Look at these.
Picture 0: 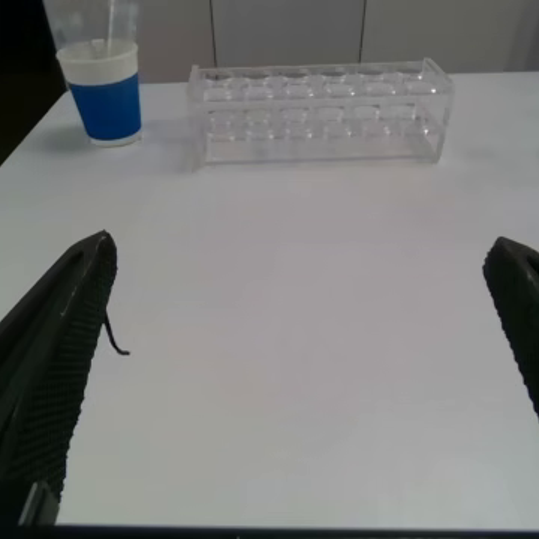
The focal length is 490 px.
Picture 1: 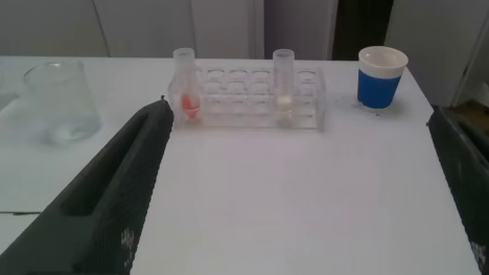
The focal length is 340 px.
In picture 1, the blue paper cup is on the right.
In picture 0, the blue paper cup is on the left.
